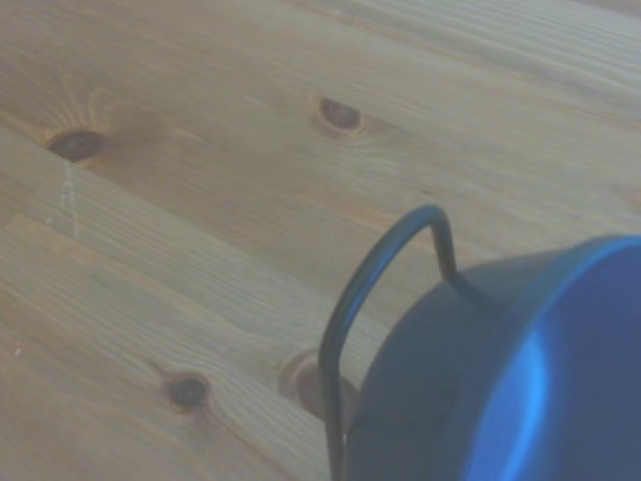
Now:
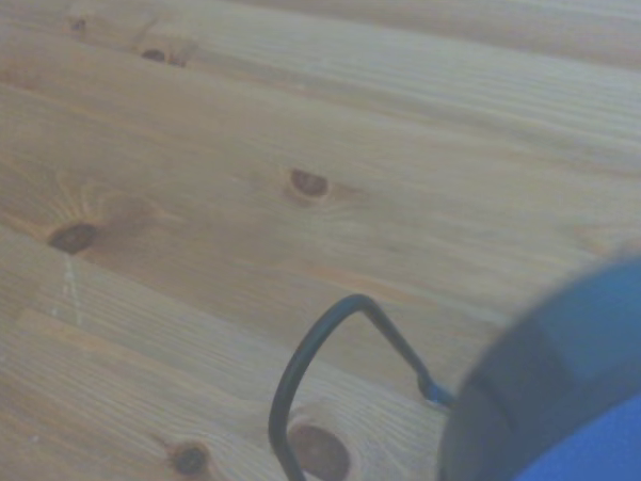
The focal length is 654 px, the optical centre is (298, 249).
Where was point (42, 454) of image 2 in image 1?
[24, 369]
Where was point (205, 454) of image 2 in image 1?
[205, 387]
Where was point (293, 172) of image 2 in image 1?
[323, 101]
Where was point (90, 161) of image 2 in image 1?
[100, 66]
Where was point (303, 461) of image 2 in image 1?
[311, 402]
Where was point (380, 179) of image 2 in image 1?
[418, 118]
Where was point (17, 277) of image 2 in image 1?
[10, 180]
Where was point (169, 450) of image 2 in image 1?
[165, 378]
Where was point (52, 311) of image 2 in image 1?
[47, 220]
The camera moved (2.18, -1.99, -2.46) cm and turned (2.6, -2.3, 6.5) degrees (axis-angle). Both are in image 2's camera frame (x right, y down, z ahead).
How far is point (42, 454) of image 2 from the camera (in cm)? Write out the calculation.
In image 1: (24, 369)
Lens distortion: small
Without the rotation = (24, 369) rotated by (-2.6, 2.3, -6.5) degrees = (68, 427)
Disparity in y = 427 - 454 = -27 px
Pixels from centre = 427 - 249 = 178 px
Depth = (focal length × move down - pixels from centre × move ahead) / disparity = (654 × (-1.99) - 178 × (-2.46)) / (-27) = (-1301.46 - (-437.88)) / (-27) = -863.58 / (-27) = 32.0 cm
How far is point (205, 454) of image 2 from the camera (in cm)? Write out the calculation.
In image 1: (205, 387)
Lens distortion: small
Without the rotation = (205, 387) rotated by (-2.6, 2.3, -6.5) degrees = (249, 426)
Disparity in x = 249 - 205 = 44 px
Pixels from centre = 249 - 298 = -49 px
Depth = (focal length × move right - pixels from centre × move ahead) / disparity = (654 × 2.18 - (-49) × (-2.46)) / 44 = (1425.72 - 120.54) / 44 = 1305.18 / 44 = 29.7 cm
